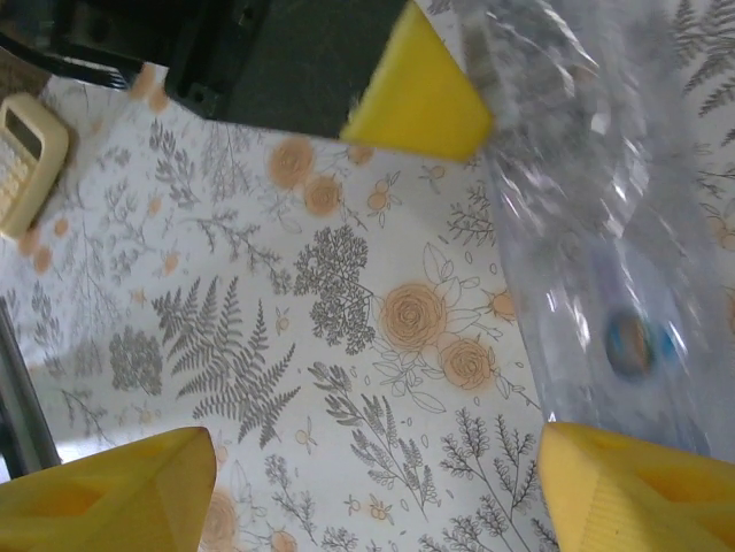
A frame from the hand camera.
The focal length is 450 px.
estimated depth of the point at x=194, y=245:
0.353 m
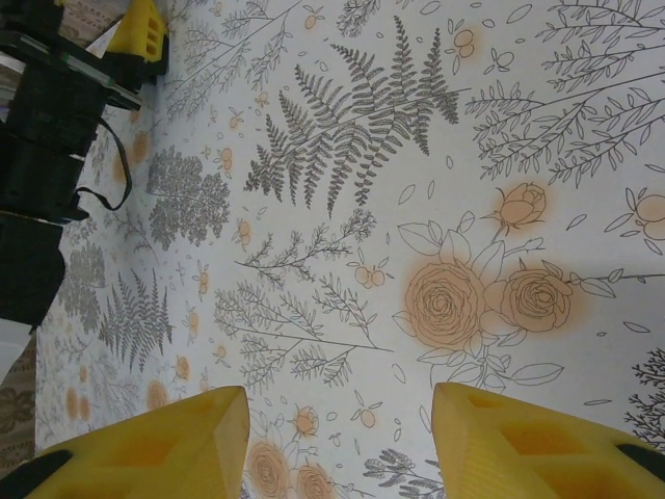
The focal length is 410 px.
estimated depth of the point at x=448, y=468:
0.084 m
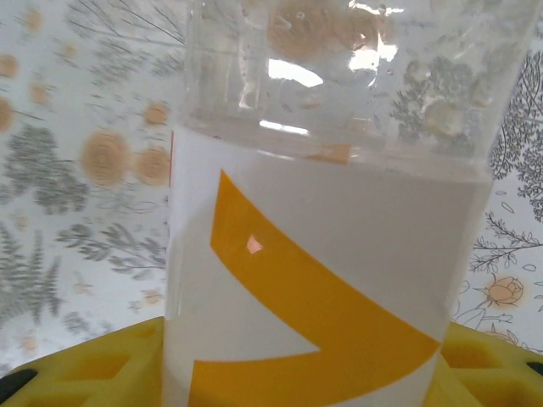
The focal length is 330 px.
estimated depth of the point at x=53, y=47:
0.258 m
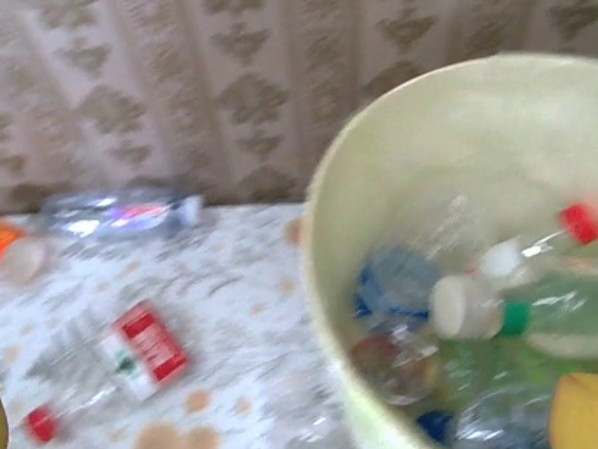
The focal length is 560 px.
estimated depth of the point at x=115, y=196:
0.630 m
